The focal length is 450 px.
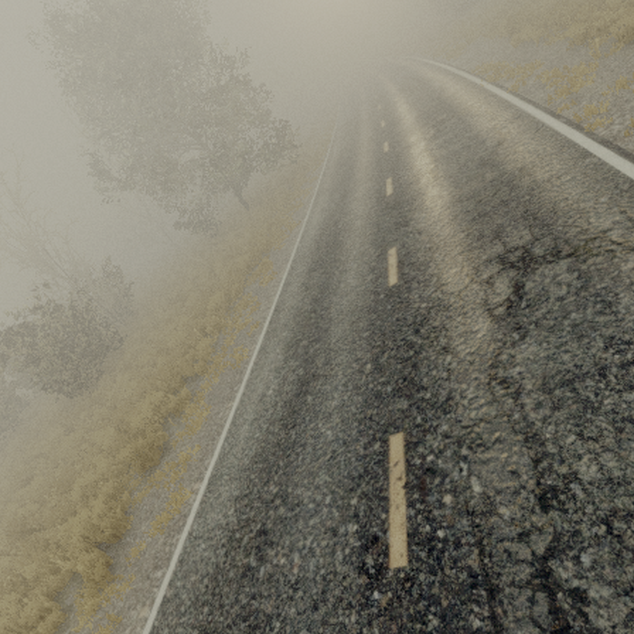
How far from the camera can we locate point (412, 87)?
79.1 feet

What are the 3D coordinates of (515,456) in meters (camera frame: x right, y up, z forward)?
(1.72, -1.22, 3.99)

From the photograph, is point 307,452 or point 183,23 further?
point 183,23

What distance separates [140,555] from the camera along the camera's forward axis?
7076 mm

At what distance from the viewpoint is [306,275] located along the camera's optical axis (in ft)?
38.5

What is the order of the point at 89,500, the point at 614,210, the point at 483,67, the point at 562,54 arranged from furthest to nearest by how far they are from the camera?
the point at 483,67, the point at 562,54, the point at 89,500, the point at 614,210

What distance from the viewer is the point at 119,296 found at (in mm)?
25733

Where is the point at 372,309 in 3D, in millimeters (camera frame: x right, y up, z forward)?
(936, 125, 7786)

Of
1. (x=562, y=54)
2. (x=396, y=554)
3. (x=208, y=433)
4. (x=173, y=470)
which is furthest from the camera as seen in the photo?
(x=562, y=54)

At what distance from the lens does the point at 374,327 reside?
7.27 metres

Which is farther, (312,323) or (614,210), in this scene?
(312,323)

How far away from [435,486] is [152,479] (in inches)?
250

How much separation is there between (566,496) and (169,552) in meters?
5.58

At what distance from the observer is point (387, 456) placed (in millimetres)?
4930

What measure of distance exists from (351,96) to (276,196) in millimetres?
25726

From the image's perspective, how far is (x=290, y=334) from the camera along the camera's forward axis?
940cm

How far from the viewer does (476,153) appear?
412 inches

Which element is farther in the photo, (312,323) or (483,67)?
(483,67)

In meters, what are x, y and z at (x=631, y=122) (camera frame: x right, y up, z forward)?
(4.95, 3.06, 7.41)

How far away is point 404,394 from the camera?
555 cm

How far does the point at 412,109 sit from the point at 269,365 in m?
14.9

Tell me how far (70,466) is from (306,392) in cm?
897

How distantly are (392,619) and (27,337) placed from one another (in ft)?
61.6
